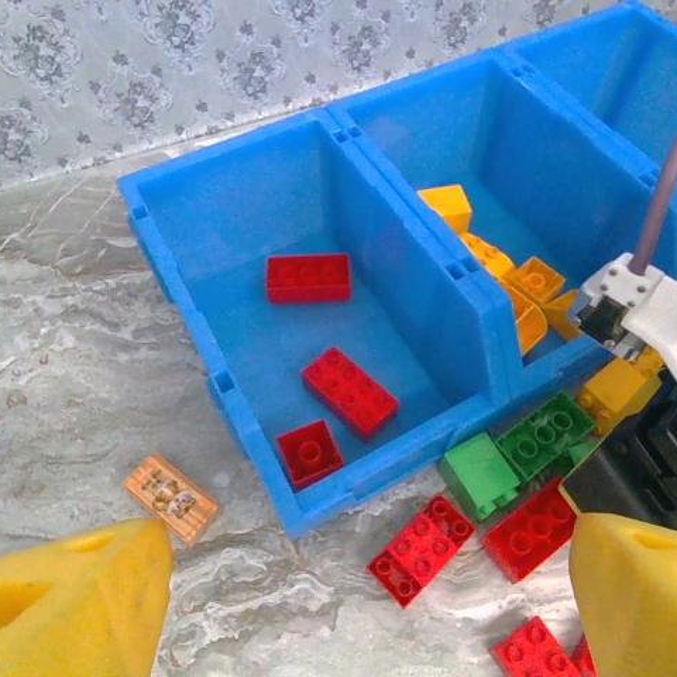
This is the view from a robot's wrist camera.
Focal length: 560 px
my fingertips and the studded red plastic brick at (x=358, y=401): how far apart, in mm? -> 278 mm.
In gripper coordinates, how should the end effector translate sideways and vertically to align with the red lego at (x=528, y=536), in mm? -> 96 mm to the right, 176 mm down.
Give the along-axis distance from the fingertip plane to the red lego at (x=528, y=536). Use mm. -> 178 mm.
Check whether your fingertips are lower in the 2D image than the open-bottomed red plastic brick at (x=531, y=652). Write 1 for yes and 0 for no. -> 0.
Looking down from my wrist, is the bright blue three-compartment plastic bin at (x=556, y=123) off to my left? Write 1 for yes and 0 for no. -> 0
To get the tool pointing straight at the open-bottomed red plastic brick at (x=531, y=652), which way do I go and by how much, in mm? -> 90 mm to the right, 212 mm down.
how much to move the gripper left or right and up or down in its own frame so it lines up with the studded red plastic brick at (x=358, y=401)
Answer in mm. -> 6 mm to the left, 126 mm down.
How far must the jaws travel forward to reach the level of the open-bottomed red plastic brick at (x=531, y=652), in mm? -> 129 mm.
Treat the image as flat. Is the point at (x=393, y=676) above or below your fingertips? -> Below.
